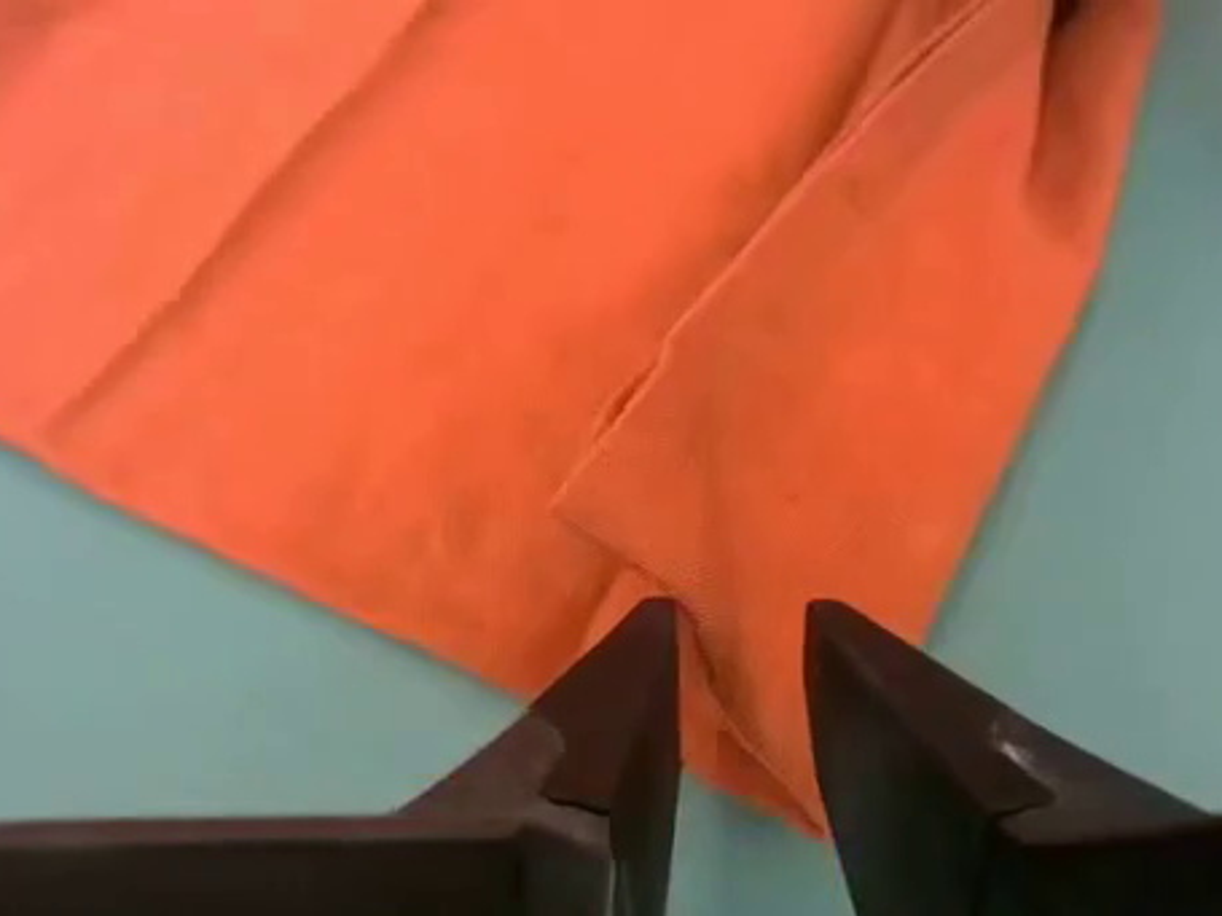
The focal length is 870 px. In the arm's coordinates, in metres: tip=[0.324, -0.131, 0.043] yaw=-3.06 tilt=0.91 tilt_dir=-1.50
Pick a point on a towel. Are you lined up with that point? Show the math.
Towel: at (535, 307)
Going straight down, the gripper lands at: (716, 746)
Gap right in the image ≈ -0.037 m
Gap up in the image ≈ 0.094 m
Image right, in the arm's axes = (cos(yaw), sin(yaw)) = (cos(-3.06), sin(-3.06)) = (-0.997, -0.082)
Image up, in the arm's axes = (-sin(yaw), cos(yaw)) = (0.082, -0.997)
Move = gap right × image right + gap up × image up = -0.037 × (-0.997, -0.082) + 0.094 × (0.082, -0.997) = (0.045, -0.091) m
Target = tip + move = (0.324, -0.131) + (0.045, -0.091) = (0.369, -0.222) m
Distance to move = √(0.045² + (-0.091)²) = 0.102 m
Lined up (within 0.02 m)? 0.102 ≥ 0.02, so no
